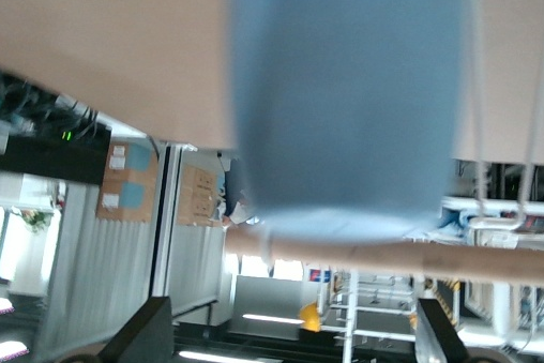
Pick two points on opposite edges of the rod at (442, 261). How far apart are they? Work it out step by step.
Actual span ≈ 1.3 cm
Endpoints: (441, 279), (444, 245)
Span in the image = √((444 − 441)² + (279 − 245)²) = 34 px
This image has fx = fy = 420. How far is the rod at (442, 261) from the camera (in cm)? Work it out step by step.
Depth = focal length × actual span / span in the image = 420 × 1.3 / 34 = 16.1 cm
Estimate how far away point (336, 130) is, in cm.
10.8
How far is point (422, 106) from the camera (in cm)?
11.1
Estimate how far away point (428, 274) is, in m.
0.154
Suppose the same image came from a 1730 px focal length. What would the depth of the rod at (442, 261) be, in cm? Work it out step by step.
Depth = focal length × actual span / span in the image = 1730 × 1.3 / 34 = 66.1 cm
